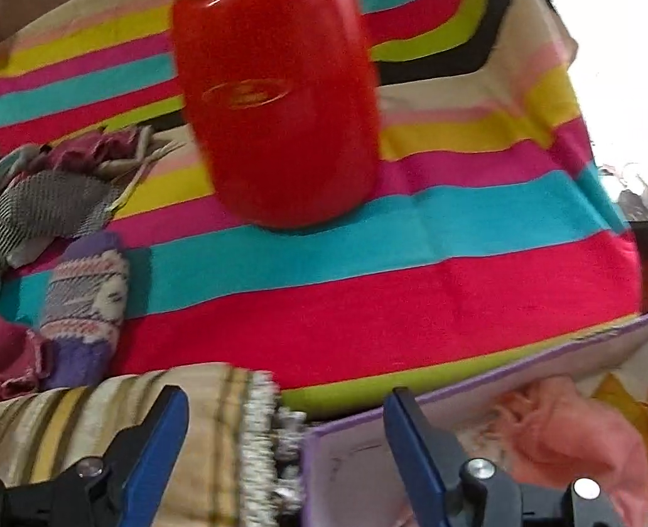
viewer distance to the surface at (557, 182)	273 mm.
the surface at (569, 58)–the surface at (187, 373) distance	466 mm.
lens-to-surface at (569, 58) distance	320 mm.
the surface at (323, 29) depth (from camera)	176 mm.
depth at the surface at (493, 144)	313 mm.
